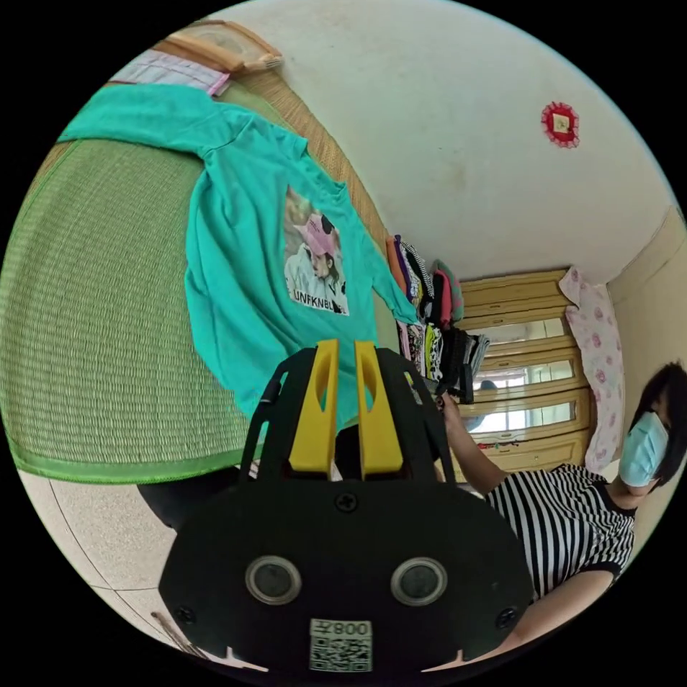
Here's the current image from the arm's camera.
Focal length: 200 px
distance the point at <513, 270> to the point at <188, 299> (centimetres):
275.6
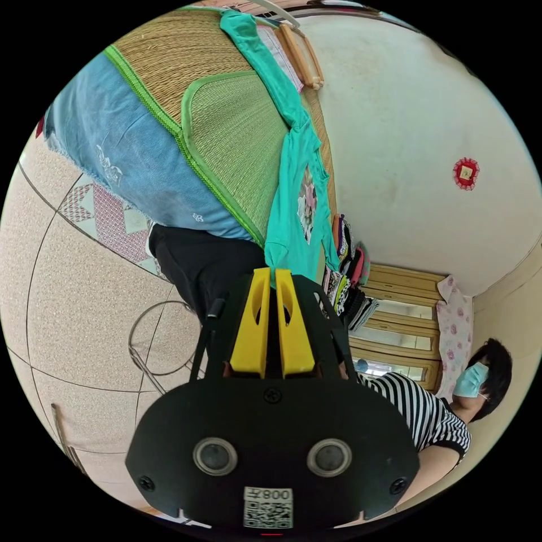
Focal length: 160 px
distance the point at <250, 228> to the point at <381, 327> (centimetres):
244.5
